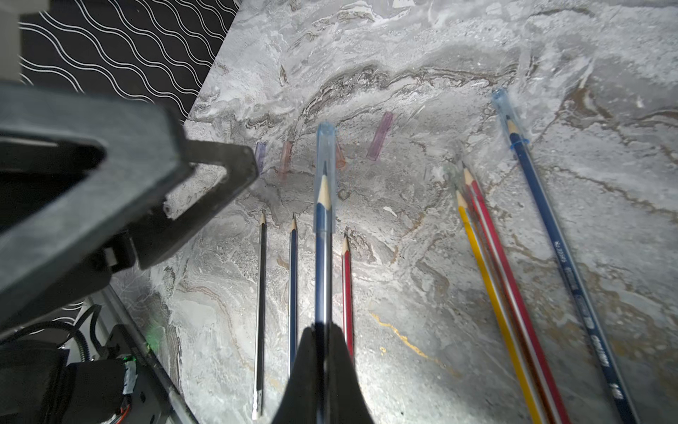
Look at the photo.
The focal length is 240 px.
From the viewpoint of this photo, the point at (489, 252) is 16 centimetres away.
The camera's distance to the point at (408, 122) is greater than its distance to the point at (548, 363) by 10 centimetres.
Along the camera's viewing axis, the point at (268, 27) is 46 centimetres out.
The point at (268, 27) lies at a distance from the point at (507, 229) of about 52 centimetres.
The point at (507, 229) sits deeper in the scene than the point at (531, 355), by 3 centimetres.
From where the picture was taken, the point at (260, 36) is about 47 centimetres away.
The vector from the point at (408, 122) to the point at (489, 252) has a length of 13 centimetres.
